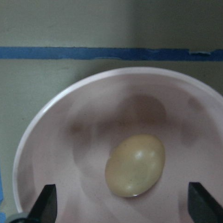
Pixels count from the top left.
i need the depth for the egg at (x=135, y=165)
Measure in millimeters. Answer in JSON.
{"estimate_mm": 167}
What is the distance between the camera and point (x=80, y=178) in millimeters? Answer in JSON.
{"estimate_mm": 195}
Camera distance of point (x=54, y=34) in millimeters? Answer in JSON.
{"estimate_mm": 172}
Tell me how far into the scene point (x=199, y=141) sits, measured from the camera. Measure in millimeters. Answer in JSON.
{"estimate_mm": 170}
Depth-wise, point (x=198, y=114) or point (x=32, y=84): which comes first? Answer in JSON.
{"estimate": "point (x=198, y=114)"}
Judge whether point (x=152, y=136) lies more than 300 mm away from the camera. Answer in JSON.
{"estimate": false}
Tell me how far into the scene point (x=188, y=148) sits, measured from the camera. Measure in millimeters. Answer in JSON.
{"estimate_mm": 182}
What distance is there between point (x=54, y=34) and the egg at (x=135, y=165) in millimeters? Answer in JSON.
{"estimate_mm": 122}
